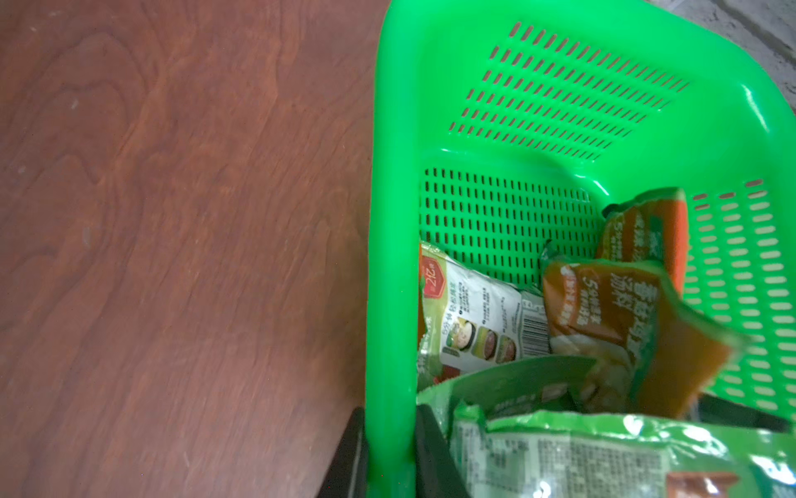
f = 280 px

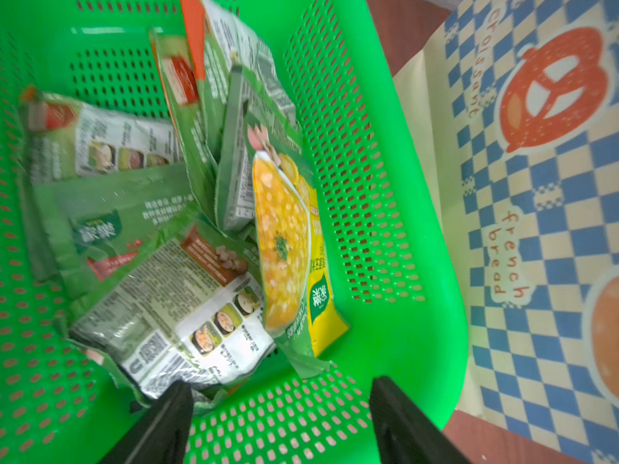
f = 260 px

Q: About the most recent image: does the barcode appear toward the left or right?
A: Left.
